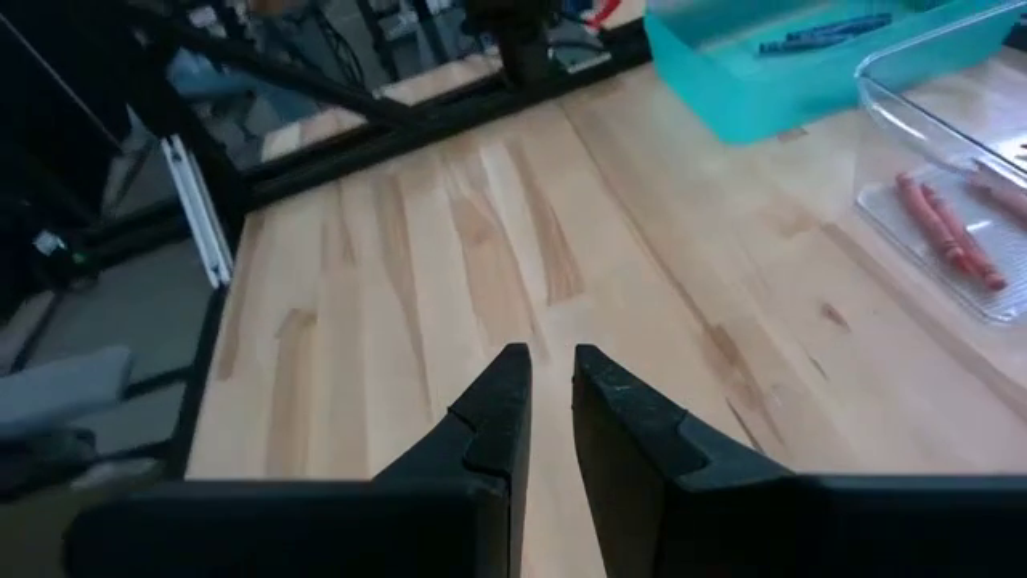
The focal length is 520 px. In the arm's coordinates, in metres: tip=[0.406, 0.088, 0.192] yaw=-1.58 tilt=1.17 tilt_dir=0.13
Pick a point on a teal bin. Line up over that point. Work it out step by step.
Teal bin: at (755, 93)
Where the gripper would land: below the image
Offset right in the image ≈ 0.144 m
Offset up in the image ≈ 0.326 m
Image right, in the arm's axes = (cos(yaw), sin(yaw)) = (cos(-1.58), sin(-1.58)) = (-0.009, -1.000)
Image up, in the arm's axes = (-sin(yaw), cos(yaw)) = (1.000, -0.009)
Move = offset right × image right + offset up × image up = 0.144 × (-0.009, -1.000) + 0.326 × (1.000, -0.009) = (0.325, -0.147) m
Goal = tip + move = (0.406, 0.088) + (0.325, -0.147) = (0.731, -0.059) m
Length of the move = √(0.325² + (-0.147)²) = 0.357 m
Lined up already (within 0.02 m)? 0.357 ≥ 0.02, so no
